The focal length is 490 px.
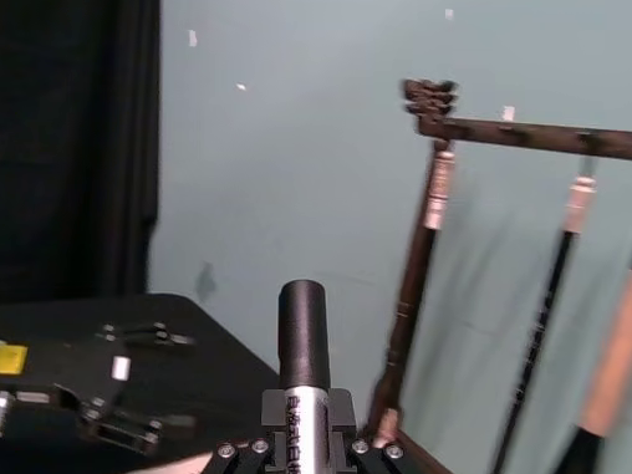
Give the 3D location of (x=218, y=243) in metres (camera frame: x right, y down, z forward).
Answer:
(-0.163, 0.011, 0.805)

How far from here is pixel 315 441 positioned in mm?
148

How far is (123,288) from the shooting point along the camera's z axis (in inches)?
39.08

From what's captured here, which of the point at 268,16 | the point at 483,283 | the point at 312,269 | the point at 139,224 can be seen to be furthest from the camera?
the point at 139,224

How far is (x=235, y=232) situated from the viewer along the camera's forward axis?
763 mm

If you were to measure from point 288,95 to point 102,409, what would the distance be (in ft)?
1.54

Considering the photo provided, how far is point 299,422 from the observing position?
0.15m

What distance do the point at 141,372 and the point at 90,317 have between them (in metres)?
0.19

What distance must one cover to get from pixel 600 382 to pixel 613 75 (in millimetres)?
236

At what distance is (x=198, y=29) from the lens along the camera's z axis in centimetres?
84.7

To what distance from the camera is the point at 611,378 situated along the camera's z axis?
23.9 centimetres

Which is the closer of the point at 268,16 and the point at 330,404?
the point at 330,404

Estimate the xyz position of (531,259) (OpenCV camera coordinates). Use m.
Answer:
(0.174, 0.018, 0.407)

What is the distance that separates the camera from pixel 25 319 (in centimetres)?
69.3

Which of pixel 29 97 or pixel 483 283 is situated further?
pixel 29 97

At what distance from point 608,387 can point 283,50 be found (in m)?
0.56

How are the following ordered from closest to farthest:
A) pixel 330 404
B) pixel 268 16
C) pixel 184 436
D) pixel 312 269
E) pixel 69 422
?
pixel 330 404, pixel 184 436, pixel 69 422, pixel 312 269, pixel 268 16

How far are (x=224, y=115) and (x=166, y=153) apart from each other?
23.5 centimetres

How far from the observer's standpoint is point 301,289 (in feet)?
0.59

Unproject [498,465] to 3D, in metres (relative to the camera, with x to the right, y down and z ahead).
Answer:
(0.109, 0.137, 0.296)

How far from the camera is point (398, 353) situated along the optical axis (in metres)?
0.36

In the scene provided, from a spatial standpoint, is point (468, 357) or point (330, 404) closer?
point (330, 404)

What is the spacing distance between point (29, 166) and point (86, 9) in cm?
30.7
